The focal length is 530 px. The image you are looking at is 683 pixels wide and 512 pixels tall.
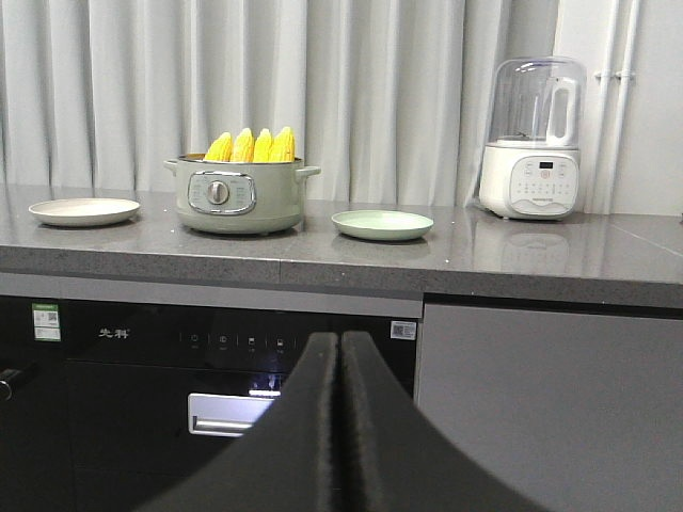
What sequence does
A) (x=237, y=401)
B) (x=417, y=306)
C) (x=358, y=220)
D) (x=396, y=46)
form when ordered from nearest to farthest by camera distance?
(x=417, y=306), (x=237, y=401), (x=358, y=220), (x=396, y=46)

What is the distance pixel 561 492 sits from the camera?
881mm

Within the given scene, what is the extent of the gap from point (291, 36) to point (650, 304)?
994 millimetres

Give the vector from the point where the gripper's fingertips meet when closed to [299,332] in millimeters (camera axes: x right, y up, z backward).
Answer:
(-69, -123, -755)

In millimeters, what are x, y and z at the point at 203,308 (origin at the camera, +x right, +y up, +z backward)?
(-227, -115, -879)

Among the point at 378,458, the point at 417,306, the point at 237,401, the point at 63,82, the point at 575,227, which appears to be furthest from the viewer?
the point at 63,82

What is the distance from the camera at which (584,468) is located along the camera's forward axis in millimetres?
868

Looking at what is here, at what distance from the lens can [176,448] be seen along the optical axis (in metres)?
0.94

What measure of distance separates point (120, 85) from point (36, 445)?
0.89 m

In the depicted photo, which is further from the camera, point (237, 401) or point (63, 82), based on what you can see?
point (63, 82)

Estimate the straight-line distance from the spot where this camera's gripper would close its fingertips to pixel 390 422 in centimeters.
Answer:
4.0

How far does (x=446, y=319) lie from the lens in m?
0.83

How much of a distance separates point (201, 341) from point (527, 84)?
2.956 feet

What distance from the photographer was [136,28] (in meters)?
1.38

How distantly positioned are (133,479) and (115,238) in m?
0.44

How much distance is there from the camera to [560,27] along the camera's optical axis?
1.33 metres

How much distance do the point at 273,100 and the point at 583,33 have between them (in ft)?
2.57

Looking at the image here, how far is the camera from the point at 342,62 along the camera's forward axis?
52.45 inches

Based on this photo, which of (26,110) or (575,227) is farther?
(26,110)

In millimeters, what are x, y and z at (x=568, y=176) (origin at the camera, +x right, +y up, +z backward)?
(497, 137, -1172)

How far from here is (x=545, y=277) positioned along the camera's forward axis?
31.03 inches

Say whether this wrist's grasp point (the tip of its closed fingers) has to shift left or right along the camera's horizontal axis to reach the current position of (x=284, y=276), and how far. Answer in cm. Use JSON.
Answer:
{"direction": "left", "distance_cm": 9.0}

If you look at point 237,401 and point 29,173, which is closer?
point 237,401

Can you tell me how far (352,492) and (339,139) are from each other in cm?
132.1

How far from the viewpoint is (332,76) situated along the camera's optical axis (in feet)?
4.47

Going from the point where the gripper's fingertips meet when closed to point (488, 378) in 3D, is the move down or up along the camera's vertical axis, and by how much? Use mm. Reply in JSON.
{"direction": "down", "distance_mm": 190}

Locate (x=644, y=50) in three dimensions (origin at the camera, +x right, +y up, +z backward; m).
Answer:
(0.728, 0.454, -1.291)
